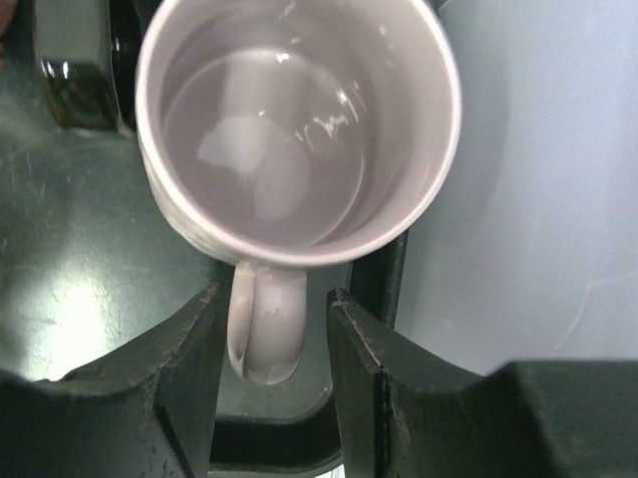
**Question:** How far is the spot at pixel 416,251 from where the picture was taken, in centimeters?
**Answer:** 20.1 centimeters

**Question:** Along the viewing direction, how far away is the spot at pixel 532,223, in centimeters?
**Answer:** 14.4 centimeters

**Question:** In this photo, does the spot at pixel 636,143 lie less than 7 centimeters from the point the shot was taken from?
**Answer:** no

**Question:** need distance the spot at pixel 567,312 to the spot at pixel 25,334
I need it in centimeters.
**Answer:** 20.0 centimeters

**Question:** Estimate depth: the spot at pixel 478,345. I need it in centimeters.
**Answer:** 16.0 centimeters

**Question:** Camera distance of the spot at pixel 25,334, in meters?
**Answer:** 0.171 meters

